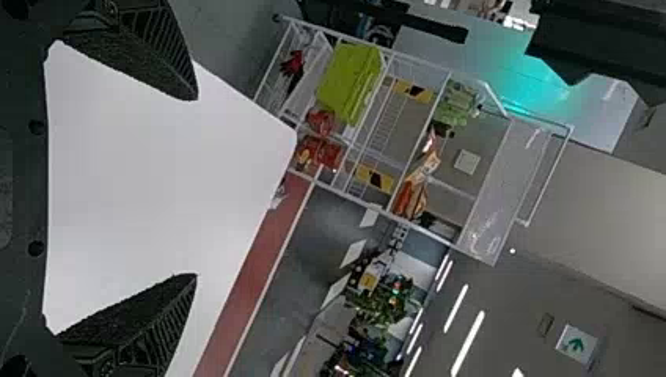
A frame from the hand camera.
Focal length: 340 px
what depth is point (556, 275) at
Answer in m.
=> 3.99 meters.
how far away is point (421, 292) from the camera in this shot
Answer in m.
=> 9.81 meters.
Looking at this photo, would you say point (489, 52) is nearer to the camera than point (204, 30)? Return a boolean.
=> False
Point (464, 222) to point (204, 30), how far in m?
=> 1.76 meters.
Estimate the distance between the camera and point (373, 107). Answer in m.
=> 2.25 meters.
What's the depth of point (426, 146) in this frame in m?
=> 1.51 meters.
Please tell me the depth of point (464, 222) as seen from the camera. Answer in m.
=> 2.13 meters.
